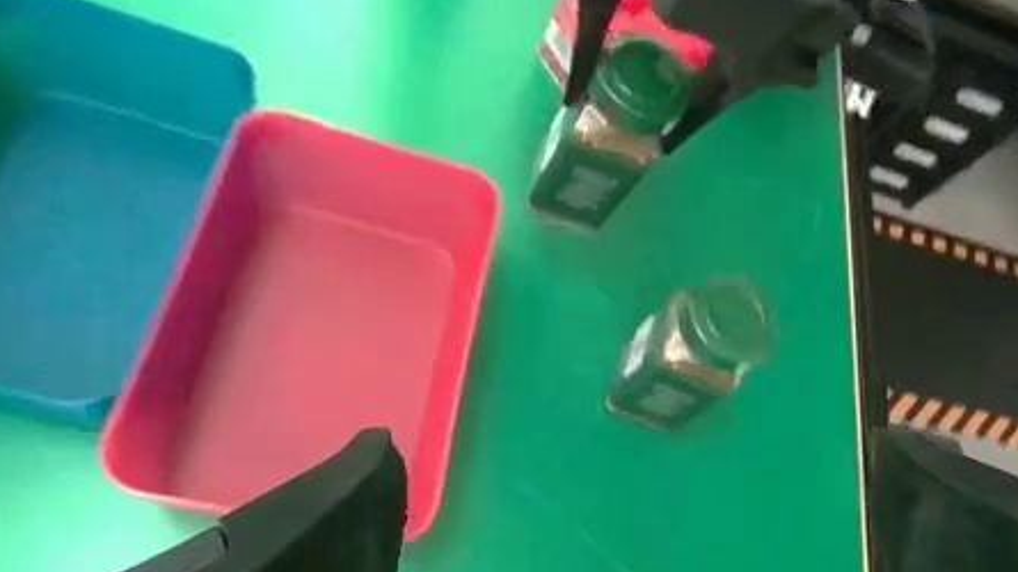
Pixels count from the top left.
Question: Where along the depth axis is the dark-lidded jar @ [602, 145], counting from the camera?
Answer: 32.1cm

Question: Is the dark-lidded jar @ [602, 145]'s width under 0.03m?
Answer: No

